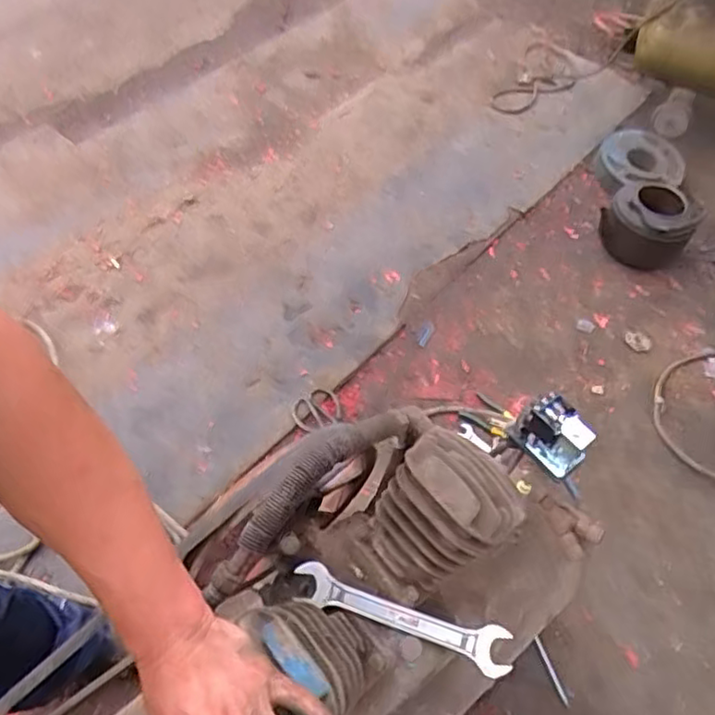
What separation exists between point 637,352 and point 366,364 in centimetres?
66.4

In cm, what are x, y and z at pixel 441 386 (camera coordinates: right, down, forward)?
(19.3, 6.7, 150.3)

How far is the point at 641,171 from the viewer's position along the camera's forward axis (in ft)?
5.806

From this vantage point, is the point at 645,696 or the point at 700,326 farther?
the point at 700,326

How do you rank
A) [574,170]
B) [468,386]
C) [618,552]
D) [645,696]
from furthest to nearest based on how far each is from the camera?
[574,170], [468,386], [618,552], [645,696]

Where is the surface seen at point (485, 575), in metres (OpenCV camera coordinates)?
(0.171, 0.290, 0.871)

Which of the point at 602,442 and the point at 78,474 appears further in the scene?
the point at 602,442

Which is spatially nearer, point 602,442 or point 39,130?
point 602,442

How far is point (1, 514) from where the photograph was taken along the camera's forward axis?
1.280 meters

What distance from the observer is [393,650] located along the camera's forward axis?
598 mm

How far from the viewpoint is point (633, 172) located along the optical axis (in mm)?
1780

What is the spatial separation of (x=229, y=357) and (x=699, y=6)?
60.35 inches

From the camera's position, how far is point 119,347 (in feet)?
5.061

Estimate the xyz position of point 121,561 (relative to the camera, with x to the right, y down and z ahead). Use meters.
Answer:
(-0.163, 0.140, 0.449)

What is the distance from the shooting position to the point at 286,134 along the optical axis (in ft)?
6.795

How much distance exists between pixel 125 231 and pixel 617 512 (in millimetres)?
1384

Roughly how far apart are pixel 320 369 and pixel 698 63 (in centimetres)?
145.7

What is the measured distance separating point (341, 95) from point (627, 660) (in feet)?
5.950

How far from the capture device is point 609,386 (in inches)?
60.20

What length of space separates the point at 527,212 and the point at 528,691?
1.195 meters

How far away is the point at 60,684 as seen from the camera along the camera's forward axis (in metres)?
1.049

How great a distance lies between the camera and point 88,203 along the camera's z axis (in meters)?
1.795

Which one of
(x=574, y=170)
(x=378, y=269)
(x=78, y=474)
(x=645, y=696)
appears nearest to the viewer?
(x=78, y=474)
